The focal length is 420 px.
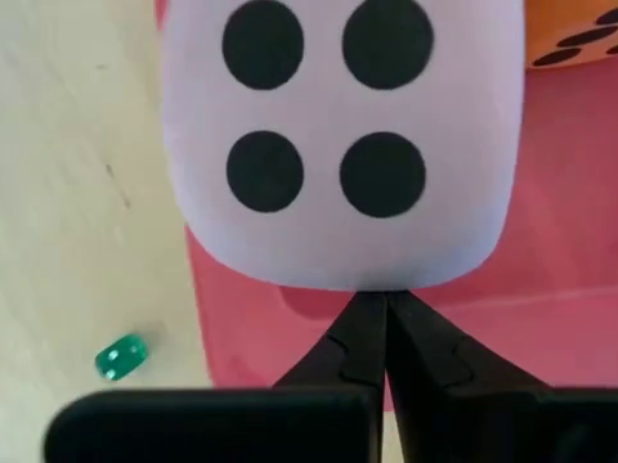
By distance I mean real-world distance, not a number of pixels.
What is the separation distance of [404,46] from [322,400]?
68 millimetres

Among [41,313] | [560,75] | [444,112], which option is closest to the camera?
[444,112]

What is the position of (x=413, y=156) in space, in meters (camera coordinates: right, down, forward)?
(0.021, -0.015, 0.083)

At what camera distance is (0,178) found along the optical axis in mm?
191

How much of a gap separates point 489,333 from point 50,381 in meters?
0.197

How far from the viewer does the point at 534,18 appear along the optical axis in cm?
10.5

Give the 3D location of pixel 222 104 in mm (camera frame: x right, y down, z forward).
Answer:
(-18, -27, 90)

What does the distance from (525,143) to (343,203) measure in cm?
12.4

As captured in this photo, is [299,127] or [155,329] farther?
[155,329]

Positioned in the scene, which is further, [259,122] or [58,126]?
[58,126]

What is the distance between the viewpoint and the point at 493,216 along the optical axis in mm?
89

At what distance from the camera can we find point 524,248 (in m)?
0.175

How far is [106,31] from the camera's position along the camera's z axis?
0.182 meters

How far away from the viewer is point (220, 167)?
0.094m

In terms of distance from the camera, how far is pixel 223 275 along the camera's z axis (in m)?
0.187

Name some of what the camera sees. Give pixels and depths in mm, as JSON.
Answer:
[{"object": "pink tray", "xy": [607, 257], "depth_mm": 173}]

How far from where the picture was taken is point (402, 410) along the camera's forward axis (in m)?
0.084

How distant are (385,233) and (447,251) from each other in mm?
15
